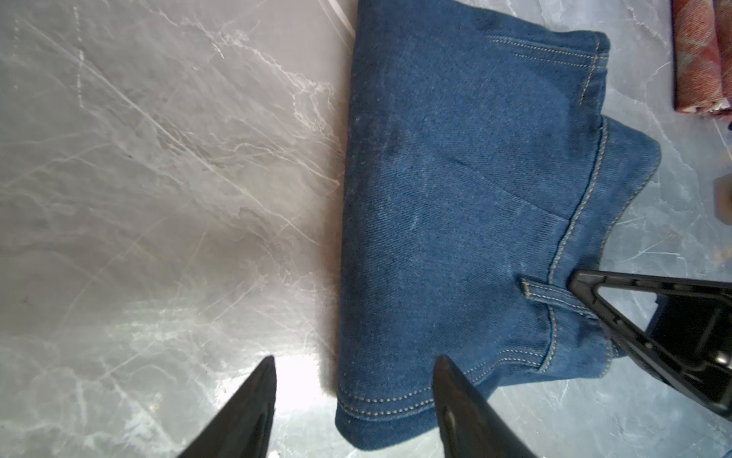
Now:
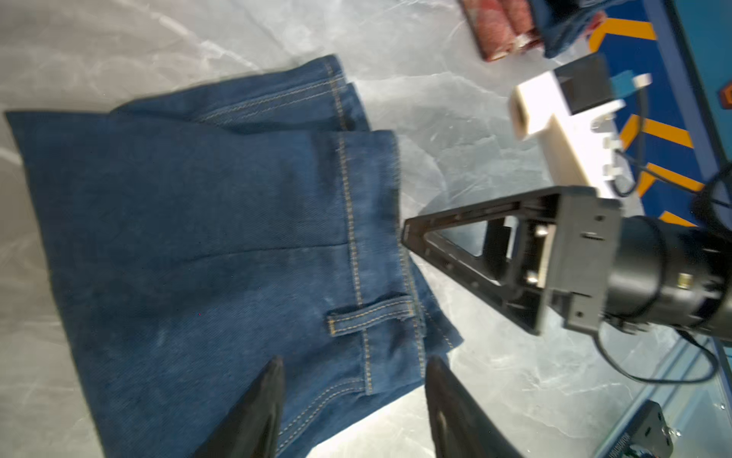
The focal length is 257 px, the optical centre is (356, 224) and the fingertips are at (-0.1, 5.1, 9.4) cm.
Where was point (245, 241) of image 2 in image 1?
[491, 172]
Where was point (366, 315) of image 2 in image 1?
[559, 294]
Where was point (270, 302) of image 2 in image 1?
[480, 240]
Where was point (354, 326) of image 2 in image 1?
[549, 298]
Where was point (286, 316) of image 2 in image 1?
[485, 261]
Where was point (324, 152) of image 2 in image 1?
[580, 125]
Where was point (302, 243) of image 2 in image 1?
[534, 199]
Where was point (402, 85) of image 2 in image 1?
[610, 97]
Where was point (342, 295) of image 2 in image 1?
[537, 266]
